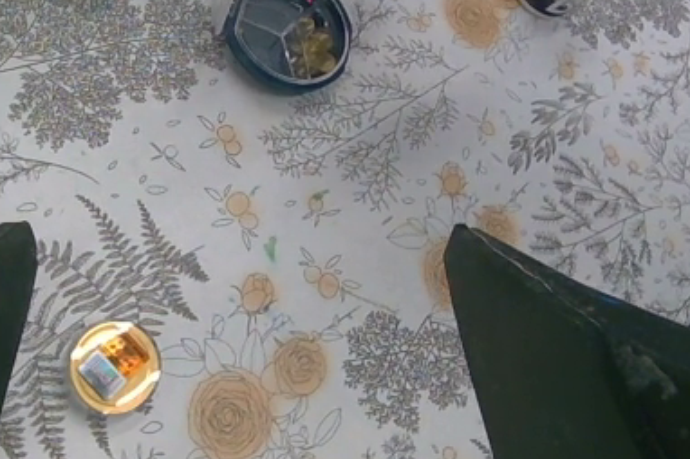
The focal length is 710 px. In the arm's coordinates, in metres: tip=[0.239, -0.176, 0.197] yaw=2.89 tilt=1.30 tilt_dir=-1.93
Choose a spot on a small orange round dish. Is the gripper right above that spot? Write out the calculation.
Small orange round dish: at (114, 362)
Going straight down, the gripper lands at: (89, 345)
Offset right in the picture ≈ 0.011 m
Offset up in the picture ≈ -0.006 m
Picture right, in the arm's axes = (cos(yaw), sin(yaw)) = (cos(2.89), sin(2.89)) = (-0.969, 0.249)
Picture up, in the arm's axes = (-sin(yaw), cos(yaw)) = (-0.249, -0.969)
Move = offset right × picture right + offset up × picture up = 0.011 × (-0.969, 0.249) + (-0.006) × (-0.249, -0.969) = (-0.009, 0.009) m
New position = tip + move = (0.239, -0.176) + (-0.009, 0.009) = (0.230, -0.167) m
Length of the move = √((-0.009)² + 0.009²) = 0.013 m
Lined up (within 0.02 m)? 0.013 < 0.02, so yes
